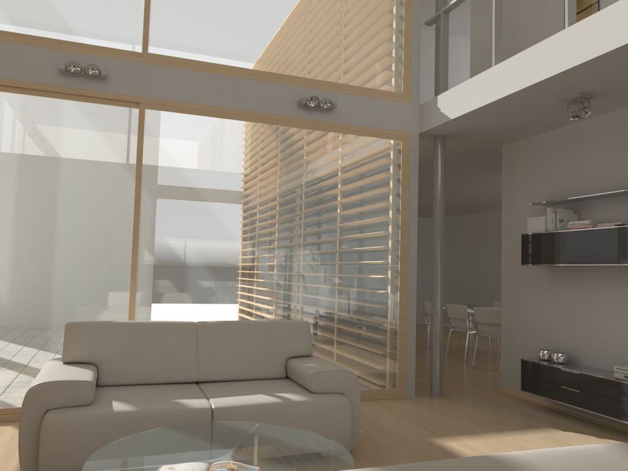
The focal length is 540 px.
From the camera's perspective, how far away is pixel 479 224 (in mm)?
12410

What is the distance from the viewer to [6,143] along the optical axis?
171 inches

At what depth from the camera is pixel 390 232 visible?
18.0ft

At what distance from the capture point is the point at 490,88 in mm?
4597

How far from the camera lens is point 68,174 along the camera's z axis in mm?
4496

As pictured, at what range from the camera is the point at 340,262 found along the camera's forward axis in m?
5.28

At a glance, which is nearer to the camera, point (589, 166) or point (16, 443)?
point (16, 443)

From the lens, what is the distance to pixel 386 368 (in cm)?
539

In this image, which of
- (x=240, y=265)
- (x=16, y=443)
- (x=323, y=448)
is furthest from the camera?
(x=240, y=265)

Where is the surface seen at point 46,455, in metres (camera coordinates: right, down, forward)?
(-1.44, 1.18, 2.93)

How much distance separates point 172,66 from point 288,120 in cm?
115

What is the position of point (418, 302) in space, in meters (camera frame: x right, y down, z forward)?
(2.62, 1.66, 13.60)

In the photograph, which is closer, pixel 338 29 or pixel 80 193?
pixel 80 193

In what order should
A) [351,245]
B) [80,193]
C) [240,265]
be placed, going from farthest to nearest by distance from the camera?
[351,245] → [240,265] → [80,193]

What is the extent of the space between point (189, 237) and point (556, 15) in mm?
4199

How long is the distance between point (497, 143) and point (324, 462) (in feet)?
14.9

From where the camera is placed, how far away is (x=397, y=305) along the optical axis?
17.9 ft

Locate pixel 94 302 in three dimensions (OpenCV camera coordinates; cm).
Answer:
(-182, 56, 451)

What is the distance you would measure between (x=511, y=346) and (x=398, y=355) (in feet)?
4.29

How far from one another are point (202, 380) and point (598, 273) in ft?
11.5

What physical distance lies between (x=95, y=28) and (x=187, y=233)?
6.24ft

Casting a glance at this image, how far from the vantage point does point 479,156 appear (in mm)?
6639

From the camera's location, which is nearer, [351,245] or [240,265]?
[240,265]
